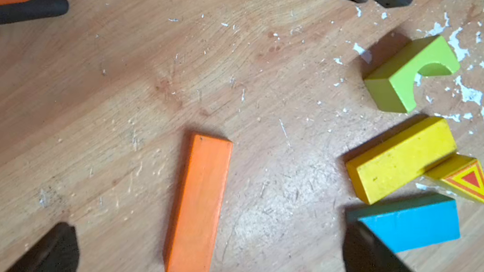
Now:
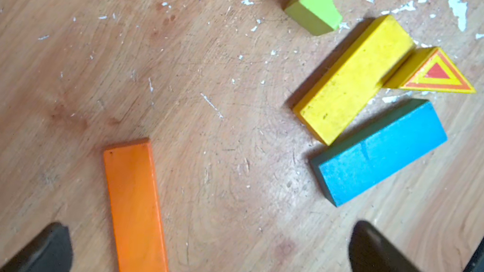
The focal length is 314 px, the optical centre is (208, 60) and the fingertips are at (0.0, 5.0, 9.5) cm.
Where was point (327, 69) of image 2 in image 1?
[382, 141]
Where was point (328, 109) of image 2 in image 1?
[378, 174]
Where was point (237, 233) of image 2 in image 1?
[269, 251]
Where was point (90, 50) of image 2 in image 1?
[205, 46]
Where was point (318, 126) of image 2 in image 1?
[367, 185]
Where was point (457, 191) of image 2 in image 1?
out of view
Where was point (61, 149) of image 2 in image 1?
[154, 118]
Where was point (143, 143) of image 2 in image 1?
[226, 141]
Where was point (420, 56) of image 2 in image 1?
[461, 161]
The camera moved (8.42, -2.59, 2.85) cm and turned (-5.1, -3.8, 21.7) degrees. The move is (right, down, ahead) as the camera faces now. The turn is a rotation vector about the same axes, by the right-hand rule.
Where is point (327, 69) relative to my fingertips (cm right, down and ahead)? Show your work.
Same point in image 1: (382, 141)
Lens distortion: small
Without the rotation = (382, 141) rotated by (5.1, 3.8, -21.7) degrees = (421, 39)
Parallax in x = 421 − 327 = 94 px
Pixels from centre = 421 − 208 = 213 px
Depth = (focal length × move right − pixels from centre × move ahead) / parallax = (314 × 8.42 − 213 × 2.85) / 94 = (2643.88 − 607.05) / 94 = 2036.83 / 94 = 21.7 cm
Right of the camera = (x − centre x) × depth / focal length = (327 − 208) × 21.7 / 314 = 8.2 cm
Down from the camera = (y − centre y) × depth / focal length = (69 − 60) × 21.7 / 314 = 0.6 cm
From the fingertips = (right, down, depth) − fingertips = (8.2, 0.6, 21.7) − (0.0, 5.0, 9.5) = (8.2, -4.4, 12.2) cm
Between the fingers? no
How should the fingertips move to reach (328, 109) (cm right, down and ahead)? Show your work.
Same point in image 1: (378, 174)
Lens distortion: small
Without the rotation = (378, 174) rotated by (5.1, 3.8, -21.7) degrees = (428, 72)
Parallax in x = 428 − 328 = 100 px
Pixels from centre = 428 − 208 = 220 px
Depth = (focal length × move right − pixels from centre × move ahead) / parallax = (314 × 8.42 − 220 × 2.85) / 100 = (2643.88 − 627) / 100 = 2016.88 / 100 = 20.2 cm
Right of the camera = (x − centre x) × depth / focal length = (328 − 208) × 20.2 / 314 = 7.7 cm
Down from the camera = (y − centre y) × depth / focal length = (109 − 60) × 20.2 / 314 = 3.2 cm
From the fingertips = (right, down, depth) − fingertips = (7.7, 3.2, 20.2) − (0.0, 5.0, 9.5) = (7.7, -1.8, 10.7) cm
Between the fingers? no
